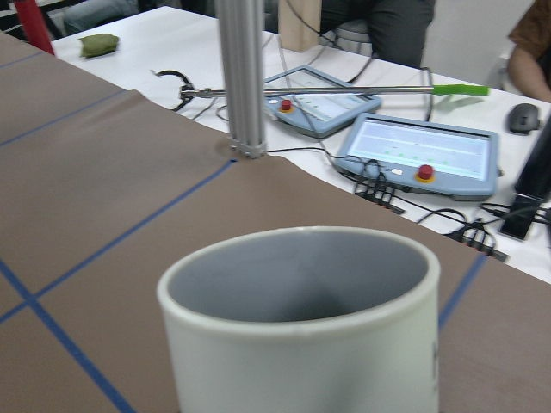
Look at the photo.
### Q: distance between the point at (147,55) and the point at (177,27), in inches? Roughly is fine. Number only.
10

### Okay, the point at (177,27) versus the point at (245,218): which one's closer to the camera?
point at (245,218)

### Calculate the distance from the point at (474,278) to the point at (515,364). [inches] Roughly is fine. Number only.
4

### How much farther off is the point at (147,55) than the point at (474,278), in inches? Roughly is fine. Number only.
33

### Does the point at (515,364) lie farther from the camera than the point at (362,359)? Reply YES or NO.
YES

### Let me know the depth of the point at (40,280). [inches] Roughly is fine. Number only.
20

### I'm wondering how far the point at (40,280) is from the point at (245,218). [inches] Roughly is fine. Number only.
11

